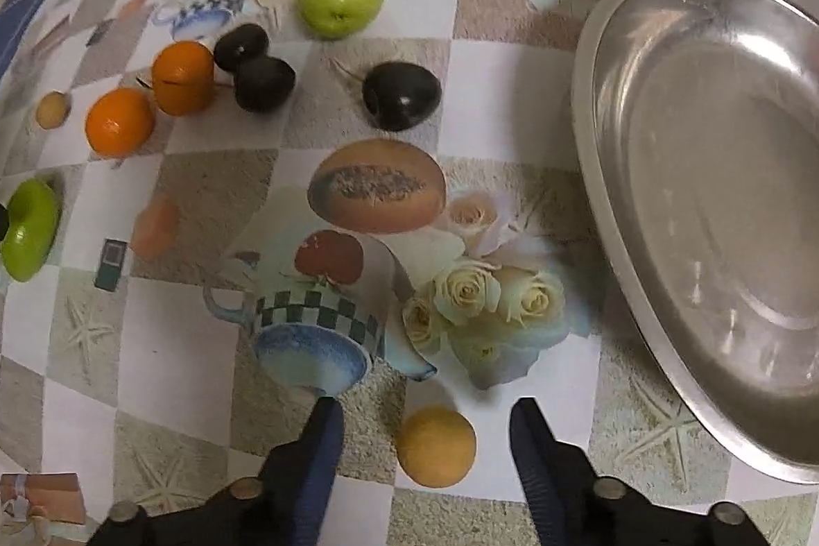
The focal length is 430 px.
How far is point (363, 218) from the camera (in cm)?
15.6
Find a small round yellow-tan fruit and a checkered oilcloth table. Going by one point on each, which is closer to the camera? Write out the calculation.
Small round yellow-tan fruit: at (435, 445), depth ≈ 12.3 cm
Checkered oilcloth table: at (494, 114), depth ≈ 15.7 cm
Compare the depths: 12.3 < 15.7
Closer: small round yellow-tan fruit
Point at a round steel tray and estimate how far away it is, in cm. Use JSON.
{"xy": [764, 210], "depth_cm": 14.0}
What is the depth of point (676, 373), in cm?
10.6
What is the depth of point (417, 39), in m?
0.166
